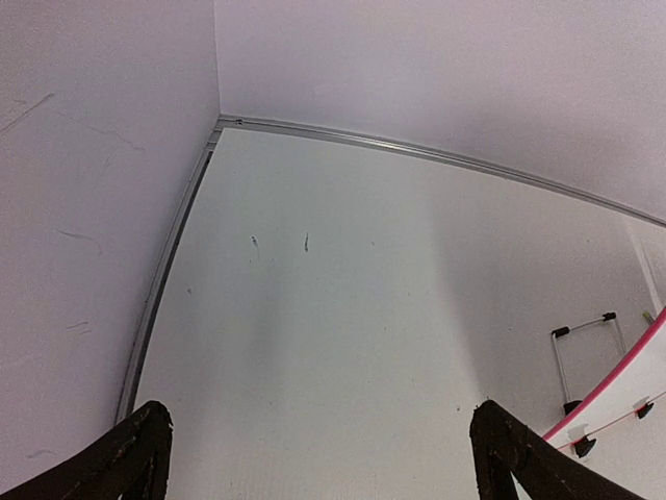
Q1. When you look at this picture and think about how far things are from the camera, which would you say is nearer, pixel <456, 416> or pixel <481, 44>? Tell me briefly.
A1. Going with pixel <456, 416>.

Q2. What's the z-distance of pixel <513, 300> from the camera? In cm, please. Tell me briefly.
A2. About 42.3 centimeters.

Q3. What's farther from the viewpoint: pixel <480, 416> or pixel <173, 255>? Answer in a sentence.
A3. Pixel <173, 255>, it's more distant.

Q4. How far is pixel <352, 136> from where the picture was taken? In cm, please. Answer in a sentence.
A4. It's 55.2 centimeters away.

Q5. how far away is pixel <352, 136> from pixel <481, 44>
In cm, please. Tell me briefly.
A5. Roughly 25.0 centimeters in a straight line.

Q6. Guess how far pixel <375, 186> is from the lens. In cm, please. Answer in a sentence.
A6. I'd say 49.6 centimeters.

